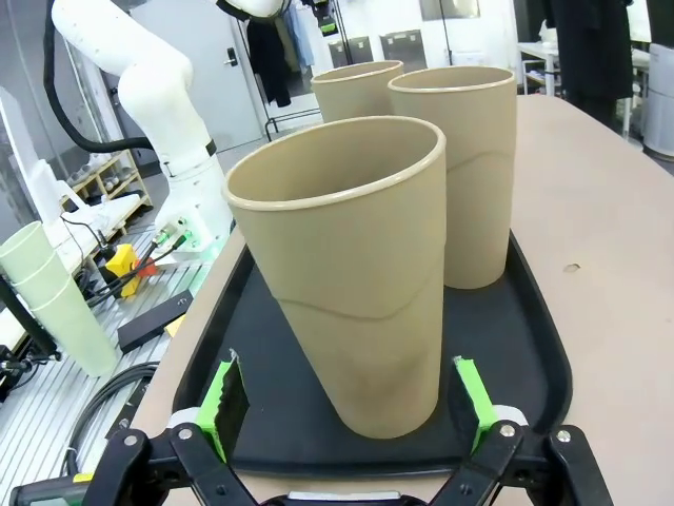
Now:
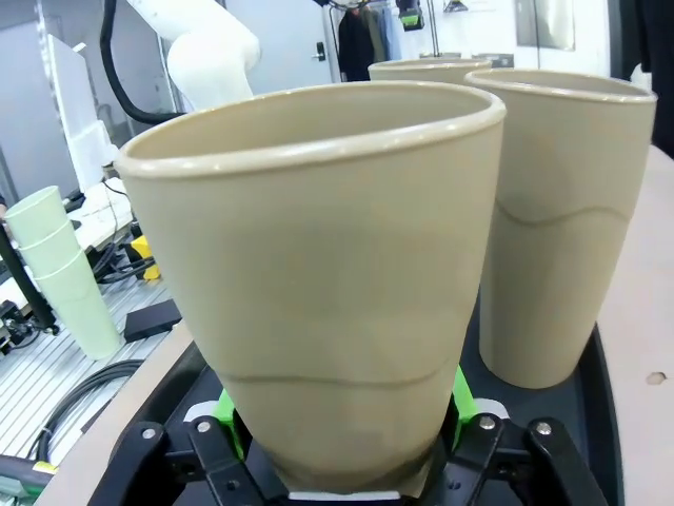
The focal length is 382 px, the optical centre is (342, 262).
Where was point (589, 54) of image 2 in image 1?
[494, 17]
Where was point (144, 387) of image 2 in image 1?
[180, 360]
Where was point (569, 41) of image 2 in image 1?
[474, 9]
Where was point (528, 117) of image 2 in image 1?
[436, 106]
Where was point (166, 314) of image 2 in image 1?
[155, 320]
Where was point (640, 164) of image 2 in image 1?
[513, 121]
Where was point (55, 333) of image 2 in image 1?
[57, 360]
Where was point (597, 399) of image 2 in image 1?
[526, 285]
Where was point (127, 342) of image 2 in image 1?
[124, 353]
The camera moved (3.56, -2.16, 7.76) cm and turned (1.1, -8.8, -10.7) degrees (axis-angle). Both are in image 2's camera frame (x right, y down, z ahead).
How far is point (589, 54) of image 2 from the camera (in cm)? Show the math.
Match in image 1: (494, 17)
Lens distortion: too large to triangulate
Estimated depth ≈ 275.2 cm
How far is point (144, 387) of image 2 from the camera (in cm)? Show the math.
Match in image 1: (180, 360)
Lens distortion: too large to triangulate
Estimated depth ≈ 23.3 cm
